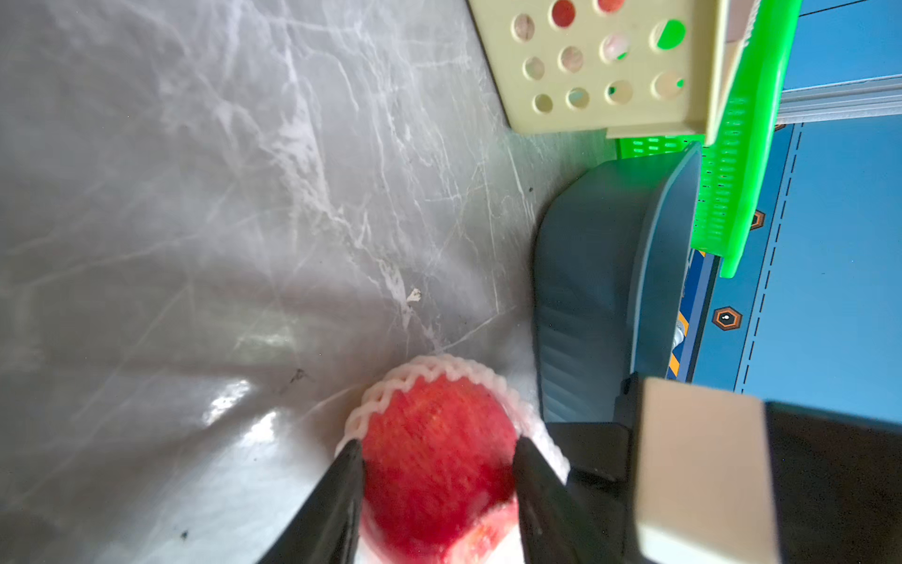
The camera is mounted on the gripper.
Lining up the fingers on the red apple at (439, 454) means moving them 0.0 cm left and 0.4 cm up.
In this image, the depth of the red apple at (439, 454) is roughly 9.1 cm.
